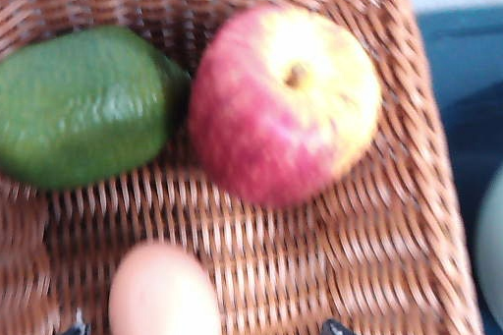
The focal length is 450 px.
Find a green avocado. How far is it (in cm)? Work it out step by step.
Location: (81, 106)
Edges: (59, 38), (100, 179)
Apparent size = sqrt((100 - 59)^2 + (179 - 38)^2) = 147 px
Actual size ≈ 5.2 cm
Distance = focal length * actual size / apparent size = 450 * 5.2 / 147 = 15.9 cm
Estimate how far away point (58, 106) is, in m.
0.154
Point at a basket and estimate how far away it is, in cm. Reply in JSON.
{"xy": [4, 257], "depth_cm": 17.6}
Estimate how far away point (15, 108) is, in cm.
15.3
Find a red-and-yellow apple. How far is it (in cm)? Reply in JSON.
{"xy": [286, 95], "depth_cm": 14.7}
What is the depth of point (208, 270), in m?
0.209
